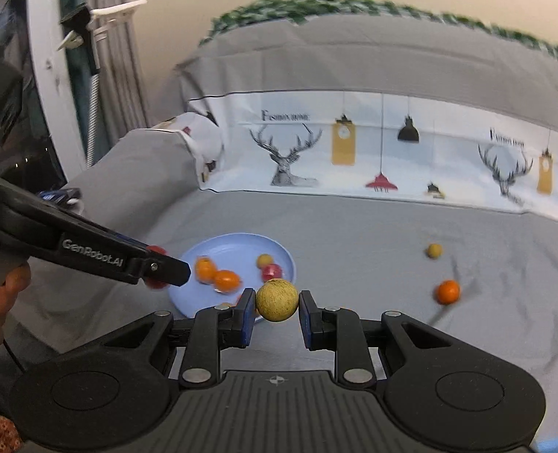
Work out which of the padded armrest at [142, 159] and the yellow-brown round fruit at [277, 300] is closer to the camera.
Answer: the yellow-brown round fruit
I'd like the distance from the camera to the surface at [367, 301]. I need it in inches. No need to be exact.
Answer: 15 inches
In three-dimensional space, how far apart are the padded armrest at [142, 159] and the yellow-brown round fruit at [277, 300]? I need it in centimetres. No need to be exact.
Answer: 51 centimetres
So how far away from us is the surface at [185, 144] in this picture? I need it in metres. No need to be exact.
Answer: 0.60 metres
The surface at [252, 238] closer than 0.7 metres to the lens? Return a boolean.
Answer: true
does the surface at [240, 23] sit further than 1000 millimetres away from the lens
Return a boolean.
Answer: false
